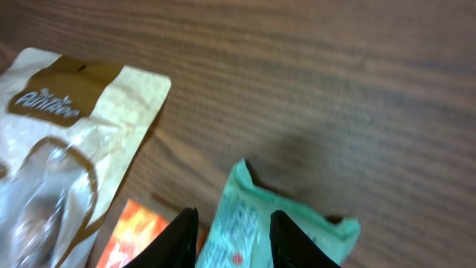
After turning the image a quarter turn clockwise, would the packet located at 236,246 sit above or below the beige PanTree pouch located at 79,106?
[A] below [B] above
A

If the beige PanTree pouch located at 79,106 tows the packet located at 236,246 behind it, which way is the pair heading in the image, left or right?
[A] right [B] left
B

If pixels are streamed from the bottom row upward, does the packet located at 236,246 arrive after the beige PanTree pouch located at 79,106?
[A] no [B] yes
A

